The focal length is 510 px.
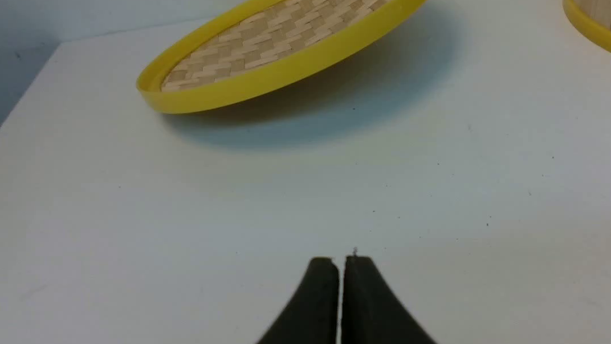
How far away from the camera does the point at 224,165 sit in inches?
14.70

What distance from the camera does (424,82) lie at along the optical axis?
40.6 cm

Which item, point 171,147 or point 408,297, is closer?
point 408,297

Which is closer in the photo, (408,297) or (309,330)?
(309,330)

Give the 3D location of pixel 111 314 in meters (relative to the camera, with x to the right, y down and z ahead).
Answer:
(-0.107, 0.079, 0.293)

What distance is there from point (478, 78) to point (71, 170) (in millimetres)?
322

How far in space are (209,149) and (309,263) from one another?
14.3 centimetres

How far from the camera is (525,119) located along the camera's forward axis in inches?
13.78

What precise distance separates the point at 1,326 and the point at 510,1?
478 millimetres

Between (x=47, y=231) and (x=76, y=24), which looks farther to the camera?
(x=76, y=24)

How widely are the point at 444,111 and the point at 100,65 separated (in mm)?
353

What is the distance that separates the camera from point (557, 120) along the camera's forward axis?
343 millimetres

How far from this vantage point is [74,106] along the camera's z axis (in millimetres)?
481

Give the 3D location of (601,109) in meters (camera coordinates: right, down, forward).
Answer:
(0.201, -0.043, 0.342)

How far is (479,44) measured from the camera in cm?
43.3

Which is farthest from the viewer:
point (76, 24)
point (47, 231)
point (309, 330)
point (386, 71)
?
point (76, 24)

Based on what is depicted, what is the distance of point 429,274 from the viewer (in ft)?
0.891

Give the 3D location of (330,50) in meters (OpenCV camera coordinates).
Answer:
(0.015, -0.075, 0.316)

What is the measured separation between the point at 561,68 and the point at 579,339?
0.232m

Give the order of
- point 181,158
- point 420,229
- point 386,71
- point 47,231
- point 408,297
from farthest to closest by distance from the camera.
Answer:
point 386,71, point 181,158, point 47,231, point 420,229, point 408,297

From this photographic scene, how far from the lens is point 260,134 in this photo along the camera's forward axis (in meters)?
0.394

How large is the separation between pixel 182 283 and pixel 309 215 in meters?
0.084

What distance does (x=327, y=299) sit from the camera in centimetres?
9.3
